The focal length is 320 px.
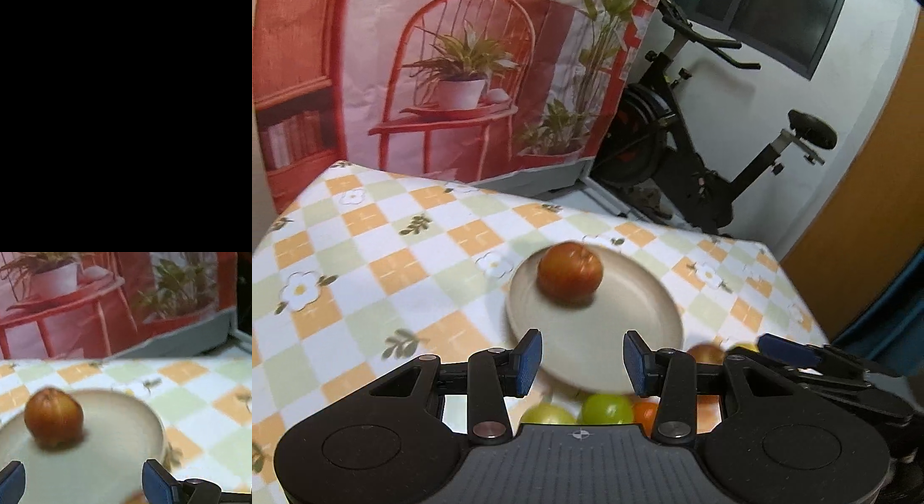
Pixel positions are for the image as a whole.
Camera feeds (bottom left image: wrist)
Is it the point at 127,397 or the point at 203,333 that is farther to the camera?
the point at 203,333

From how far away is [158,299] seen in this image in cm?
109.9

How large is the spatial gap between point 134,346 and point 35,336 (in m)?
0.363

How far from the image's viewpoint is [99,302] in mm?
997

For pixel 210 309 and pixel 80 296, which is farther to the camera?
pixel 210 309

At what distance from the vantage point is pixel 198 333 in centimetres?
125.7

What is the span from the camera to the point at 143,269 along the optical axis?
102.2 cm

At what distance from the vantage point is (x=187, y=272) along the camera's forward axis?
1.103 m

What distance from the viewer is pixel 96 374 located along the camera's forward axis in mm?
479

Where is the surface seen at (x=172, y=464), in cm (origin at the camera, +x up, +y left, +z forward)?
(-8.5, -4.7, 30.6)

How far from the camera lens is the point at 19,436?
36.1 cm

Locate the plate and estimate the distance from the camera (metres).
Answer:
(123, 431), 0.351 metres

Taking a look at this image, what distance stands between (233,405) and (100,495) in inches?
7.43

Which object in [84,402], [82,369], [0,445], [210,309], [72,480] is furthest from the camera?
[210,309]

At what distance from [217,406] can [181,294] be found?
0.844 m

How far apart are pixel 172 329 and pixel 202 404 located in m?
0.835

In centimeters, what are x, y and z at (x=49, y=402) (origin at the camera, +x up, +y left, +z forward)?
(-2.6, 8.2, 33.1)

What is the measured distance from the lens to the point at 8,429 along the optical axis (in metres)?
0.360
